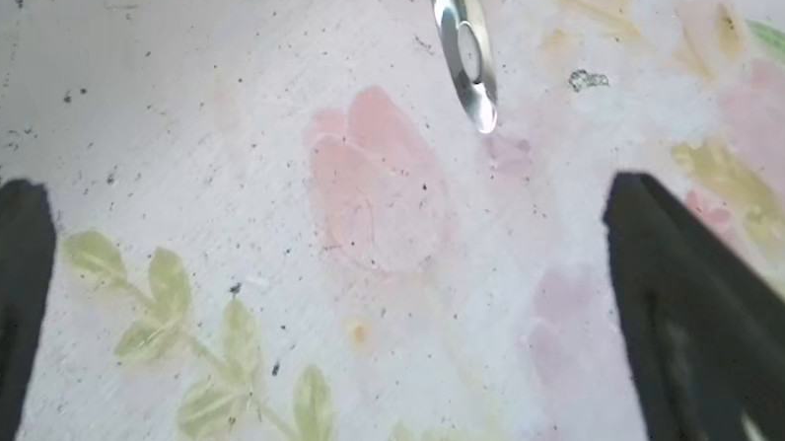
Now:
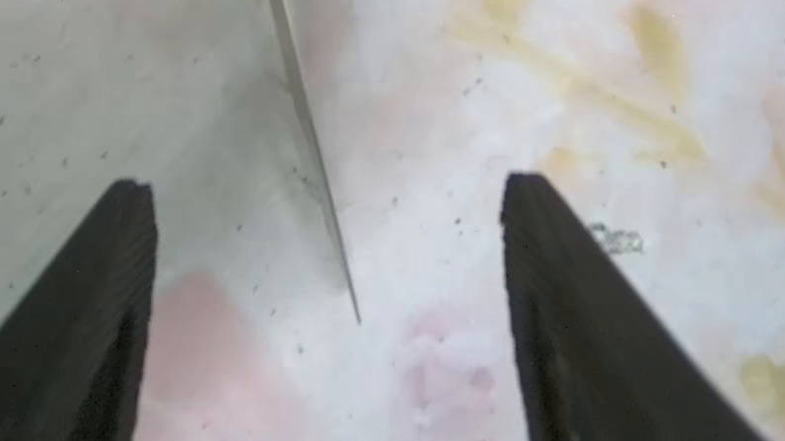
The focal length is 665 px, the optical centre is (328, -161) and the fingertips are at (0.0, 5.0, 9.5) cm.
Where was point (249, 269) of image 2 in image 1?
[399, 86]
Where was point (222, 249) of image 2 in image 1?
[384, 76]
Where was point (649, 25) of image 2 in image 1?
out of view
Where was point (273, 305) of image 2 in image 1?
[412, 103]
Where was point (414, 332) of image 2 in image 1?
[486, 120]
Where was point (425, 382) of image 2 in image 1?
[493, 145]
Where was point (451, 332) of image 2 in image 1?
[505, 121]
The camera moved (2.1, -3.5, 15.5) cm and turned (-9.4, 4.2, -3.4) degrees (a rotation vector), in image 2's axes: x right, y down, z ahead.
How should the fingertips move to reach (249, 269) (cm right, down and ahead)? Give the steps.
Match in image 1: (399, 86)
Lens distortion: small
Without the rotation = (399, 86) rotated by (9.4, -4.2, 3.4) degrees = (337, -31)
Parallax in y = -31 − 269 = -300 px
Pixels from centre = -31 − (-161) = 130 px
Depth = (focal length × move down − pixels from centre × move ahead) / parallax = (665 × (-3.5) − 130 × 15.5) / (-300) = (-2327.5 − 2015) / (-300) = -4342.5 / (-300) = 14.5 cm
Right of the camera ≈ -1.7 cm
Down from the camera ≈ 8.8 cm
From the fingertips = (right, down, depth) − fingertips = (-1.7, 8.8, 14.5) − (0.0, 5.0, 9.5) = (-1.7, 3.8, 5.0) cm
Between the fingers? no
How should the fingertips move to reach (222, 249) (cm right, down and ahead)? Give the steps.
Match in image 1: (384, 76)
Lens distortion: small
Without the rotation = (384, 76) rotated by (9.4, -4.2, 3.4) degrees = (323, -40)
Parallax in y = -40 − 249 = -289 px
Pixels from centre = -40 − (-161) = 121 px
Depth = (focal length × move down − pixels from centre × move ahead) / parallax = (665 × (-3.5) − 121 × 15.5) / (-289) = (-2327.5 − 1875.5) / (-289) = -4203 / (-289) = 14.5 cm
Right of the camera ≈ -2.3 cm
Down from the camera ≈ 8.3 cm
From the fingertips = (right, down, depth) − fingertips = (-2.3, 8.3, 14.5) − (0.0, 5.0, 9.5) = (-2.3, 3.3, 5.0) cm
Between the fingers? no
